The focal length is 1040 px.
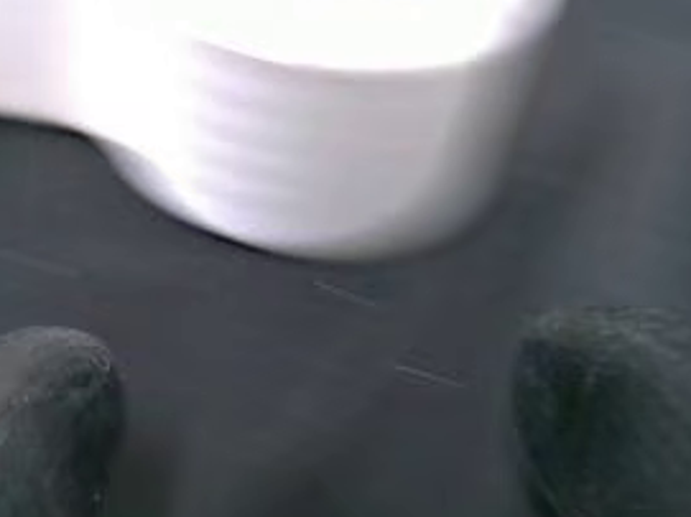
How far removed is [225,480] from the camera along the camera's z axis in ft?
0.355

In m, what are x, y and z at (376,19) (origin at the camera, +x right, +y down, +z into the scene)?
(0.003, -0.025, 0.110)

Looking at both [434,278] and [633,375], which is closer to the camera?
[633,375]

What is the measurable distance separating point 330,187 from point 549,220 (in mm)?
31

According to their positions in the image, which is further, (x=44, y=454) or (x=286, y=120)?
(x=286, y=120)

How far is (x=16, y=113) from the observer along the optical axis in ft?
0.402

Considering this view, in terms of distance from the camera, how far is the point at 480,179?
0.425 ft

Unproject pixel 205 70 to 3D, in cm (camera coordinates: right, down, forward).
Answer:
(-1.5, -2.0, 11.1)

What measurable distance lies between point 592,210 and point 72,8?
0.231 ft

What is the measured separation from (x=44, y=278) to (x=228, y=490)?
34 mm

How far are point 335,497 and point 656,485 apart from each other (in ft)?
0.132

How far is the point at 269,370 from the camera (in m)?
0.118

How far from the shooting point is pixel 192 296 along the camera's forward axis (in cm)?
12.3

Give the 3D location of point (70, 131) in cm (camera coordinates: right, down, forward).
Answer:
(-3.5, -1.6, 13.0)

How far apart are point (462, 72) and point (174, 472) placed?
5.3 centimetres

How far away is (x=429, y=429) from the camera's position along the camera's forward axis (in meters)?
0.116

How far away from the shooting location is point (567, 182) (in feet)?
0.459

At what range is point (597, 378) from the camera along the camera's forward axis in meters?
0.089

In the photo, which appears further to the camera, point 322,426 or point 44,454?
point 322,426

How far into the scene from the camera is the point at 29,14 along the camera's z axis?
0.121 metres
